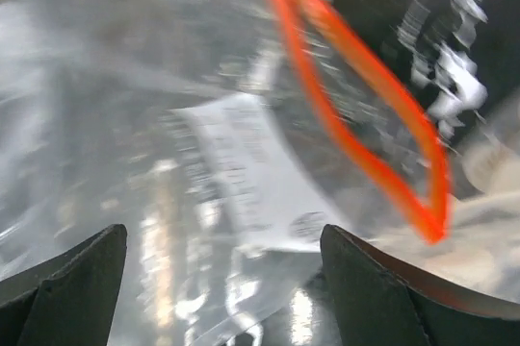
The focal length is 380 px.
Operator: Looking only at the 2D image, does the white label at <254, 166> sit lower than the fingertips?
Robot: no
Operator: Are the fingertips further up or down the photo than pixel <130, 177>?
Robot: down
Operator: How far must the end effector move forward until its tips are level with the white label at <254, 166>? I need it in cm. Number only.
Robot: 10
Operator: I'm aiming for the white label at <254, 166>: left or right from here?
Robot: right
